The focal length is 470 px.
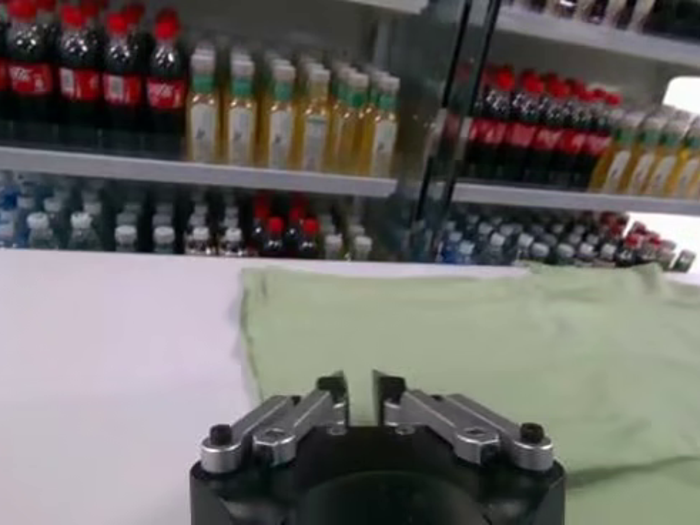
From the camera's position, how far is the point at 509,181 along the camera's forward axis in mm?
1117

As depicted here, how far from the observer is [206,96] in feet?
2.82

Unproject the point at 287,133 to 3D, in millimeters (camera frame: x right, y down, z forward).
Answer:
(-124, -253, 920)

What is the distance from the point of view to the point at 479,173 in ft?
3.58

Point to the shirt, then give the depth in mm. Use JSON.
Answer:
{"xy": [489, 343], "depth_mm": 393}

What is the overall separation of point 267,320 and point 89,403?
137mm

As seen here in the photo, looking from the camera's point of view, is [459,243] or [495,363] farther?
[459,243]

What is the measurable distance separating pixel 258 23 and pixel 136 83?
0.41m

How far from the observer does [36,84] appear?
30.24 inches

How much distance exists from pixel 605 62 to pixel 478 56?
31.21 inches

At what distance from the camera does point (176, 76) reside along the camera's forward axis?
0.83 metres

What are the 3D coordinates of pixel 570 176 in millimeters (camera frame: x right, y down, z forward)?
(543, -212, 1164)

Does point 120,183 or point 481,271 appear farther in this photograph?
point 120,183

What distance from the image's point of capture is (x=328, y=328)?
1.218ft

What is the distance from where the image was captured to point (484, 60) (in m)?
0.86

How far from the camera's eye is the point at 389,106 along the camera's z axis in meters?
0.96

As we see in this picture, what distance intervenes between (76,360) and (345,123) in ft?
2.50

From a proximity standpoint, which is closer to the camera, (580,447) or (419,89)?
(580,447)
